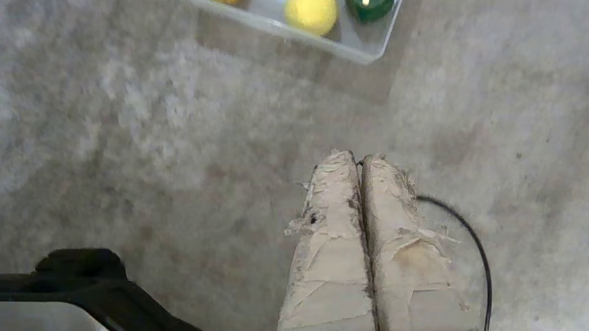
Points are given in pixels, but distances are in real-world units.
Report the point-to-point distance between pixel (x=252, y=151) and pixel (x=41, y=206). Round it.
30 centimetres.

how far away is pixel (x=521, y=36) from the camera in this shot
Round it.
54 centimetres.

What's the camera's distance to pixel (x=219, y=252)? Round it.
57 centimetres.

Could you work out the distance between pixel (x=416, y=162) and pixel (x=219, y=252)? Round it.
29 centimetres.

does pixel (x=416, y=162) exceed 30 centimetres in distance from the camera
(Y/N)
Y.

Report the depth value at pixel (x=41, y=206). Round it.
60 centimetres.

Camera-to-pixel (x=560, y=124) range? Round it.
53 centimetres.

